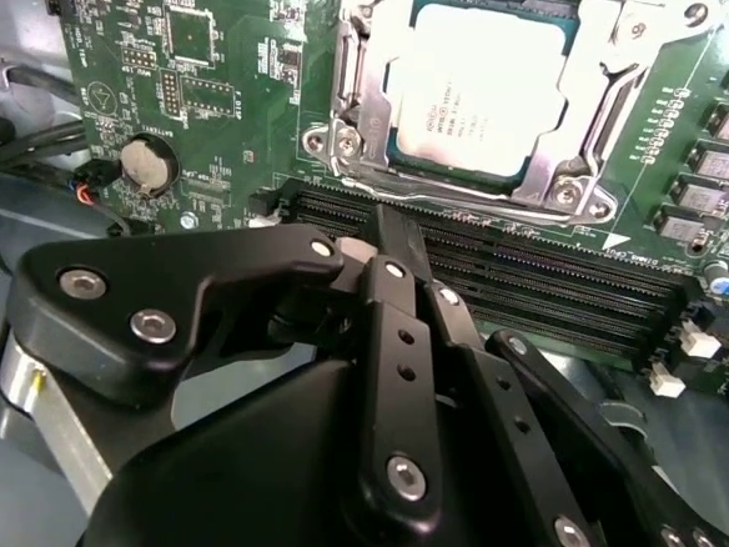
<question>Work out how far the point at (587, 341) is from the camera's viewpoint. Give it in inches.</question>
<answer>7.3 inches</answer>
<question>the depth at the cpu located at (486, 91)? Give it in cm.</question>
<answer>13.8 centimetres</answer>
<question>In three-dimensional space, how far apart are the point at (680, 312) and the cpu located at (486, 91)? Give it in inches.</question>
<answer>3.7 inches</answer>
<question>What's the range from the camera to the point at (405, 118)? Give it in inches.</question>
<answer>5.8 inches</answer>
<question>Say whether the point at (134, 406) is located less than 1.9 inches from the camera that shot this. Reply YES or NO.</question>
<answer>NO</answer>
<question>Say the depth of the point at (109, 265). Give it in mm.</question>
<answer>78 millimetres</answer>
